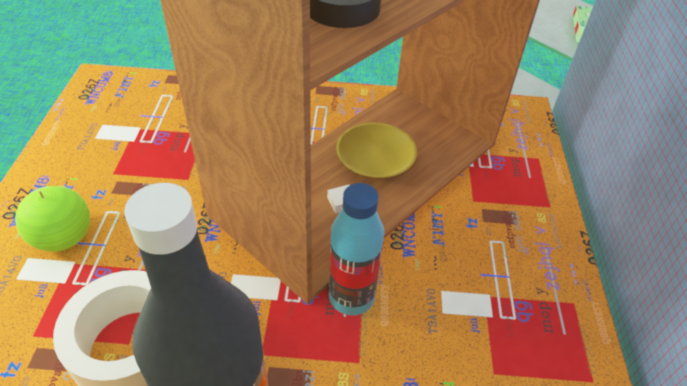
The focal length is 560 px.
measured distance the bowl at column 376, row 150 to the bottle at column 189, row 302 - 458 mm
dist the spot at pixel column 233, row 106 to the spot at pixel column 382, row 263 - 250 mm
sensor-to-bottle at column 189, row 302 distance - 294 mm
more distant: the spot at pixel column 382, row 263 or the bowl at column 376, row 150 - the bowl at column 376, row 150
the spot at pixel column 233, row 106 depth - 460 mm
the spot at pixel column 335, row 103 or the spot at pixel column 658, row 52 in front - the spot at pixel column 658, row 52
